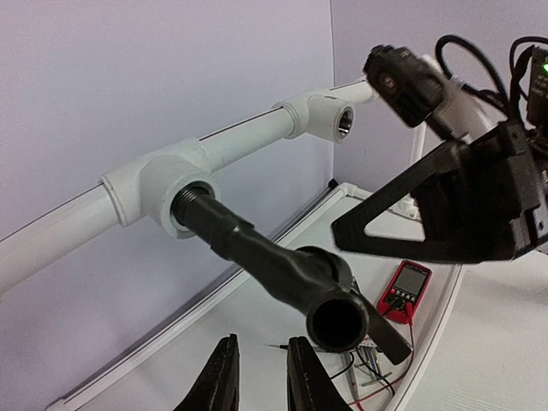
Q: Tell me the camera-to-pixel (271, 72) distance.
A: Roughly 0.552 m.
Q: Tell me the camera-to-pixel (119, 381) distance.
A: Roughly 0.397 m.
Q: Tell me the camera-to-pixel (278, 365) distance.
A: Roughly 0.426 m.
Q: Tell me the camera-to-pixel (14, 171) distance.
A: Roughly 0.248 m.
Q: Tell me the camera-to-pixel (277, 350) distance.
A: Roughly 0.450 m.
